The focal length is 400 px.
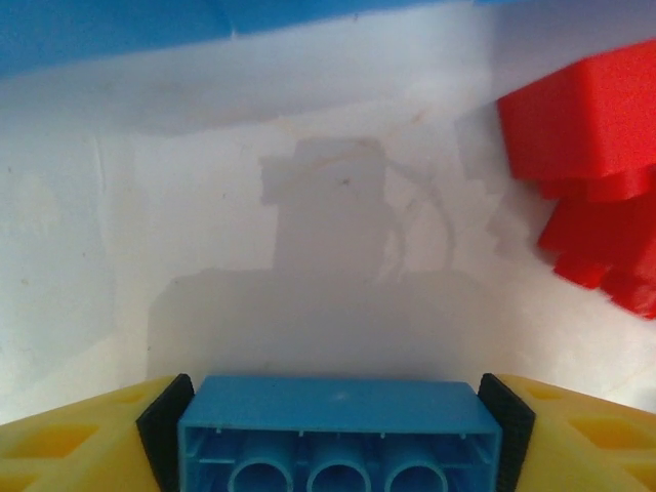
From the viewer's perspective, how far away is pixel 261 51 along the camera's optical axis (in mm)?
90

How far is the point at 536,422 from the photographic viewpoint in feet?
0.229

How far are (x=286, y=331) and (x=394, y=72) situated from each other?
66mm

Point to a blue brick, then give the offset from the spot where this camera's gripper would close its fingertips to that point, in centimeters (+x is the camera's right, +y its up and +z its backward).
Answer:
[339,424], offset (0.1, 0.1, 1.8)

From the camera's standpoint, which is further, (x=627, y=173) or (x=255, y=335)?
(x=255, y=335)

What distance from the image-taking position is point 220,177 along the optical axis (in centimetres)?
9.4

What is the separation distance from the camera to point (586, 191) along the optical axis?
7.5cm

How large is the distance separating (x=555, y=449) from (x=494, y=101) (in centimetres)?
7.2

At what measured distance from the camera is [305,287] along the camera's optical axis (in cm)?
9.8

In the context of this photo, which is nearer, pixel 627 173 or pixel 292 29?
pixel 627 173

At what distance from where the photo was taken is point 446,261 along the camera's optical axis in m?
0.098

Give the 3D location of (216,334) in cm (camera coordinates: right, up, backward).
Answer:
(-2.8, -2.2, -10.0)

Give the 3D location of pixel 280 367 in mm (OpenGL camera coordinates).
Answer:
(-12, -31, -101)

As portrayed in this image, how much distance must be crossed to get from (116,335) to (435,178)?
3.41 inches

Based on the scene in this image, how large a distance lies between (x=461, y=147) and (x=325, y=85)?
0.035 meters

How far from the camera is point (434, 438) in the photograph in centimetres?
8.2

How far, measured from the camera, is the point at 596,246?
0.079 m
